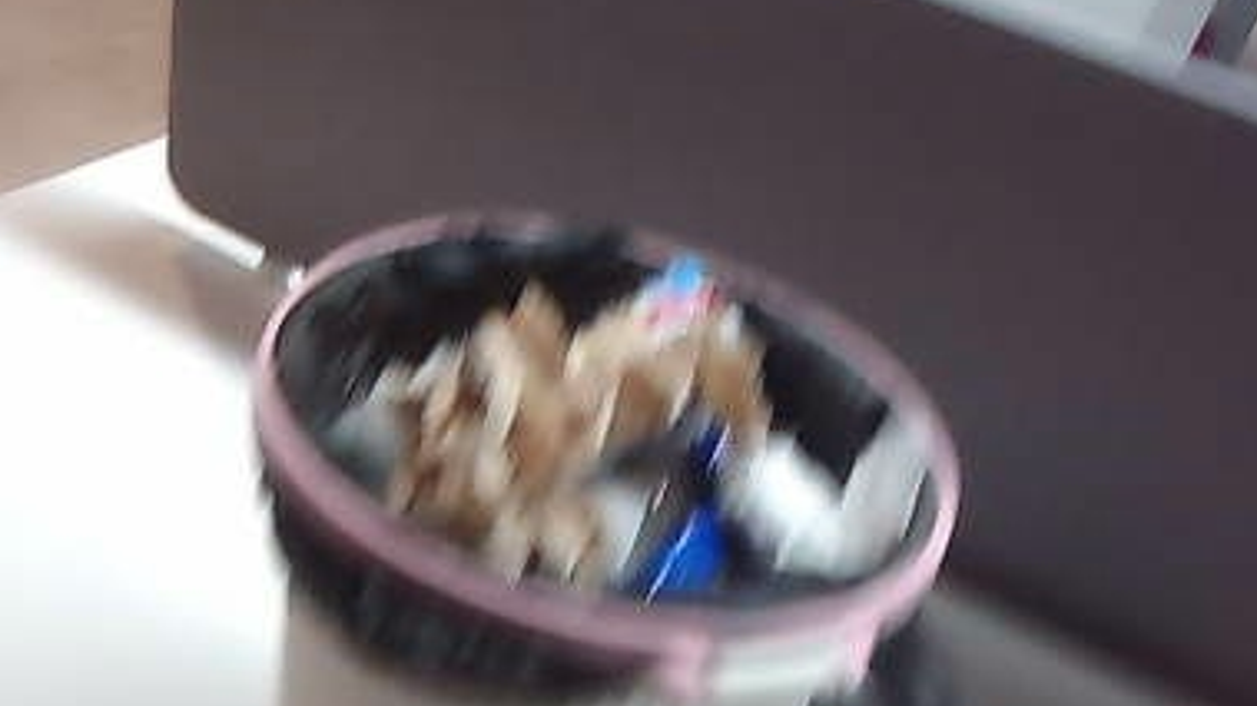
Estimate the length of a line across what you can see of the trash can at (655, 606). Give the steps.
Real size ≈ 21.3 cm
Opposite edges: (287, 624), (919, 594)
Size in pixels = √((919 - 287)² + (624 - 594)²) = 633 px
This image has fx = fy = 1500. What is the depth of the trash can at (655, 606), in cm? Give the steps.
Distance = focal length · real size / size in pixels = 1500 · 21.3 / 633 = 50.5 cm
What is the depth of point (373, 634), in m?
0.450
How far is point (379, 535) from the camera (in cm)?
45.3
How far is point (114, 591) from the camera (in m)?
0.798
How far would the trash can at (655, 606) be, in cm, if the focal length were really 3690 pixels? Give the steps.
Distance = focal length · real size / size in pixels = 3690 · 21.3 / 633 = 124.2 cm
